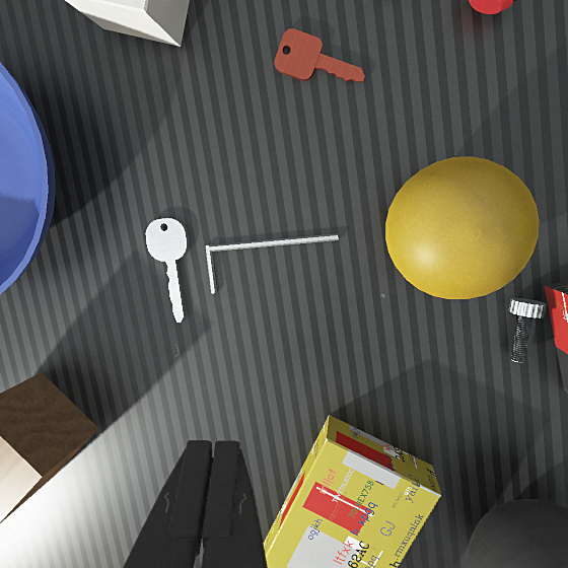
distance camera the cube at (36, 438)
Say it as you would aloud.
Twenty-one centimetres.
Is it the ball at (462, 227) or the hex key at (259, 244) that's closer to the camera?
The ball.
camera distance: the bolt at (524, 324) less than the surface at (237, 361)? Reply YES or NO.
YES.
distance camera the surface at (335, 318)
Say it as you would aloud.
Twenty-two centimetres.
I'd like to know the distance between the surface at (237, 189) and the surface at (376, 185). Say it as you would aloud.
Seven centimetres.
